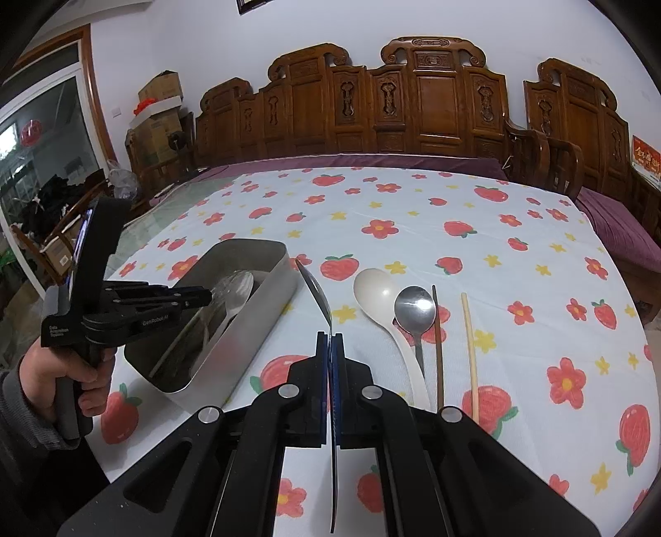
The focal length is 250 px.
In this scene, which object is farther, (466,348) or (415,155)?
(415,155)

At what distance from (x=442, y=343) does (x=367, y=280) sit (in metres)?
0.10

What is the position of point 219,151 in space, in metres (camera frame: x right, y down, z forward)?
(-0.806, -0.937, 1.590)

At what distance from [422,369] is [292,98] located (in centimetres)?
153.2

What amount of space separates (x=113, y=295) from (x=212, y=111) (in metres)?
1.94

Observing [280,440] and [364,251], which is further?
[364,251]

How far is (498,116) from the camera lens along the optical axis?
2.622 feet

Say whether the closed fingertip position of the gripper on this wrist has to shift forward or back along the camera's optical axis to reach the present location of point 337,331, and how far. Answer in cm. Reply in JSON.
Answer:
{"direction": "forward", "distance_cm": 12.3}

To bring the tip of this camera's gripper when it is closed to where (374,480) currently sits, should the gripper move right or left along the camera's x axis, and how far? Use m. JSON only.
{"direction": "right", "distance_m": 0.032}

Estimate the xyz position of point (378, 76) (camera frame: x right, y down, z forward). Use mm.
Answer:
(246, -1015, 960)

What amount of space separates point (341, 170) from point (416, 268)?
44.0 cm

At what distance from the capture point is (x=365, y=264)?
324 mm

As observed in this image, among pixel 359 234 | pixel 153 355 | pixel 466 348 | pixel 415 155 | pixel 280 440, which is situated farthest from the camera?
pixel 415 155

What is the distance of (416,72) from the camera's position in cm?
87.3

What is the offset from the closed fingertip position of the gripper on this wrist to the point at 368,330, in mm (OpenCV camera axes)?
(38, 15, 118)

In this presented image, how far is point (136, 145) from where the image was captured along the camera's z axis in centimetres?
140.3

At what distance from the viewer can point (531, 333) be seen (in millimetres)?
198

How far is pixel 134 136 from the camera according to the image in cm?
133.7

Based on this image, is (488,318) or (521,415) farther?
(488,318)

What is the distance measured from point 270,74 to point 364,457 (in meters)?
1.75

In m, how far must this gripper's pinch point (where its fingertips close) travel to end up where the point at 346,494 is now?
0.12

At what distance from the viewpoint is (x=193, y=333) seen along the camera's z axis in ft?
0.90

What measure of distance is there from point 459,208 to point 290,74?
1361 millimetres

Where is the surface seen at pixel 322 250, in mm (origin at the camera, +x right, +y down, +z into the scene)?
(-9, -40, 362)

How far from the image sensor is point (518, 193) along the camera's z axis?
1.416ft

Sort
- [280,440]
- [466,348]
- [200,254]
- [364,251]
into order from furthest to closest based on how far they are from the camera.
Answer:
[200,254]
[364,251]
[466,348]
[280,440]

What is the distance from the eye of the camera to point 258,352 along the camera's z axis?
0.25 meters
